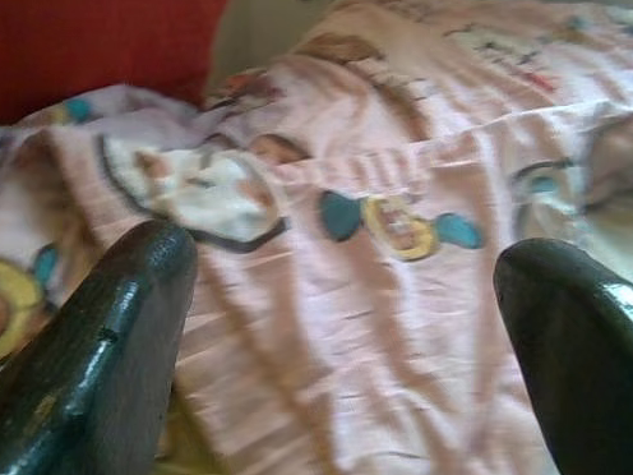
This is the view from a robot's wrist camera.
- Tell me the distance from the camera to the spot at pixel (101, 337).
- 2.5 inches
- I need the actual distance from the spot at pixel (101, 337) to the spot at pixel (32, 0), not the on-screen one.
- 18.4 inches
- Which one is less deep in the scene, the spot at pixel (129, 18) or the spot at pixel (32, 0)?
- The spot at pixel (32, 0)
